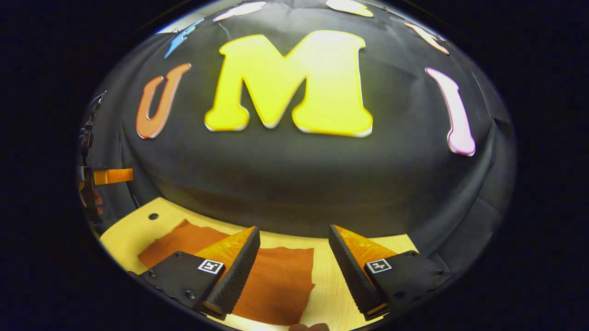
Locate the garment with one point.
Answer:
[276, 282]

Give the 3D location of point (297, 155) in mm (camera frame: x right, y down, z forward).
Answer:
(6, -29, 270)

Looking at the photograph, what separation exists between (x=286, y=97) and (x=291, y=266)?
0.431 metres

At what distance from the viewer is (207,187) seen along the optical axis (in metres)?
0.344

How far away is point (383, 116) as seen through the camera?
0.739 ft

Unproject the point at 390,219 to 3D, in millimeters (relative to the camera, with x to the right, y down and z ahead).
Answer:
(259, 155, 321)

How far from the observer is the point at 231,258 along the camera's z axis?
0.080 meters

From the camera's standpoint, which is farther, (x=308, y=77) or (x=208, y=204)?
(x=208, y=204)

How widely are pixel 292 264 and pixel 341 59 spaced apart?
0.533 m

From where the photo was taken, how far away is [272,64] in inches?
8.61

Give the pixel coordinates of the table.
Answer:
(126, 234)

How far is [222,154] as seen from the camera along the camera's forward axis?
0.292 m

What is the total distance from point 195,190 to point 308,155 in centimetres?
34.6

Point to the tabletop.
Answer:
(153, 216)

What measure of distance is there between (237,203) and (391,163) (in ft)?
1.235

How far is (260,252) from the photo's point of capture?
1.126ft

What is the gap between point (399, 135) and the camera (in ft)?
0.760

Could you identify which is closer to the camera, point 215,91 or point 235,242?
point 235,242

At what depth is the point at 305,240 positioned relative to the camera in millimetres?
400

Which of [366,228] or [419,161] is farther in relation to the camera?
[366,228]
